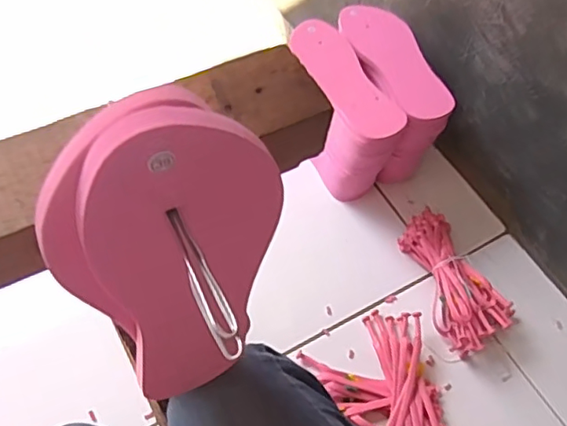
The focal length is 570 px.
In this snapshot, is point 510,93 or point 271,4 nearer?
point 510,93

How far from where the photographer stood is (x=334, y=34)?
2.778ft

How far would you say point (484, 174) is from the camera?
89.1 cm

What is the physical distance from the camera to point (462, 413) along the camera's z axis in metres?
0.752

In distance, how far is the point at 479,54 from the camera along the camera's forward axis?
80.7 cm

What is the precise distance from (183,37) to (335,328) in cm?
73.7

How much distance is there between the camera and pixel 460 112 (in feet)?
2.901

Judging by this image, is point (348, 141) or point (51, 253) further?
point (348, 141)

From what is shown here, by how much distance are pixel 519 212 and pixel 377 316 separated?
0.270 metres

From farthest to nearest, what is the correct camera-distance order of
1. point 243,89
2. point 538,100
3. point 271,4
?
point 271,4
point 538,100
point 243,89

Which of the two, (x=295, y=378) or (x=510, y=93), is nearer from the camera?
(x=295, y=378)

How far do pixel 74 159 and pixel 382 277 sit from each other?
75.3cm

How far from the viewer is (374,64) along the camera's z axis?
833mm

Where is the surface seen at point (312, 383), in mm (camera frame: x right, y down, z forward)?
(24, 143, 474)

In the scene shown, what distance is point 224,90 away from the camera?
11.50 inches

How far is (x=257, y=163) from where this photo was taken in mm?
257

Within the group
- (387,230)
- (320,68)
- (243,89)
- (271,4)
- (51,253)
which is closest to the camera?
(51,253)

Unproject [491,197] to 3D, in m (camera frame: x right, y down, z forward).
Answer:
(0.330, -0.024, 0.898)

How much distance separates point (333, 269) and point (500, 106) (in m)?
0.367

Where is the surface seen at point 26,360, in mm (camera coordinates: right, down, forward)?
(-381, 218, 838)

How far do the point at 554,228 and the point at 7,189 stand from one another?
2.457ft

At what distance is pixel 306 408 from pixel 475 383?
420mm

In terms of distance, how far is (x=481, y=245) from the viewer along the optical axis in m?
0.871
